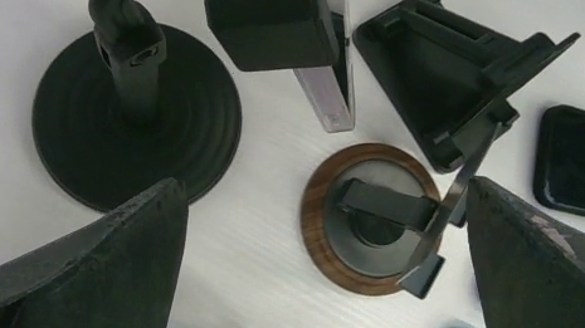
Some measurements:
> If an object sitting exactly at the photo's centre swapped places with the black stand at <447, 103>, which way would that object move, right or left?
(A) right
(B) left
A
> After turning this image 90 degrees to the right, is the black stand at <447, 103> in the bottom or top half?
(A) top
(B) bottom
B
